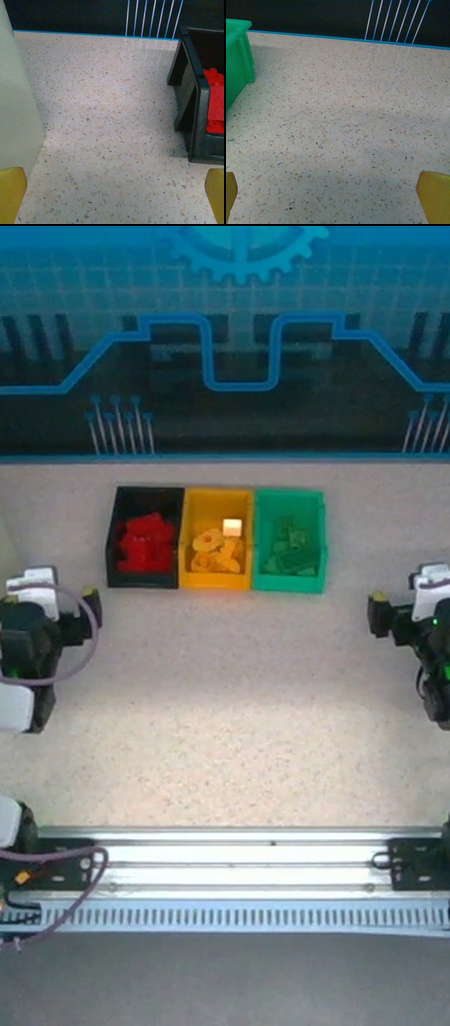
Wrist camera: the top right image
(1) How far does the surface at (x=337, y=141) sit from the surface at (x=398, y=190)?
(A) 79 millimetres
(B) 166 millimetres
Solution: A
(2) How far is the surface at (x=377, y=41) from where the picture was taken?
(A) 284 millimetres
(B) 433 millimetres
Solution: B
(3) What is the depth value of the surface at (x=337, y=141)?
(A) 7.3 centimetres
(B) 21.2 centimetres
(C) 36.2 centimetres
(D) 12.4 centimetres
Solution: B
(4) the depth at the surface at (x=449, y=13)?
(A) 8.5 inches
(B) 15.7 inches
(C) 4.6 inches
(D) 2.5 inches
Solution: B
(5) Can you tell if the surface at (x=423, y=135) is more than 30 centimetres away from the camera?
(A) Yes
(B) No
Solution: B
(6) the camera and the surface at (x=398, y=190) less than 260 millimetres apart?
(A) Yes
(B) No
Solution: A
